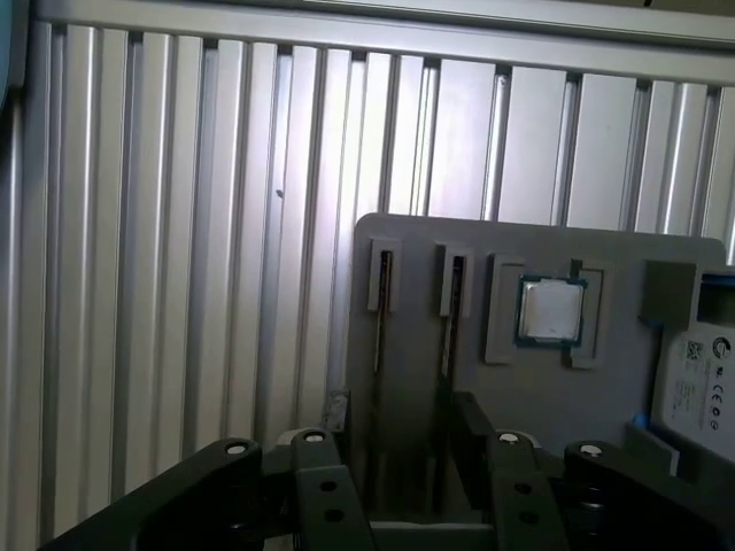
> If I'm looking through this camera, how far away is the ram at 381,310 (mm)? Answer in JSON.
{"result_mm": 244}
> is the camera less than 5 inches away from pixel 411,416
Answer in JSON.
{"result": false}
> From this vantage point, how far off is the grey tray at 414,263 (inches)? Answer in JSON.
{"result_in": 9.6}
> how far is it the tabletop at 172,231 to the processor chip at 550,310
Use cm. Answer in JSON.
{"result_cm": 20.8}
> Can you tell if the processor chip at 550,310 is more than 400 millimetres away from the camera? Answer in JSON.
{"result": false}
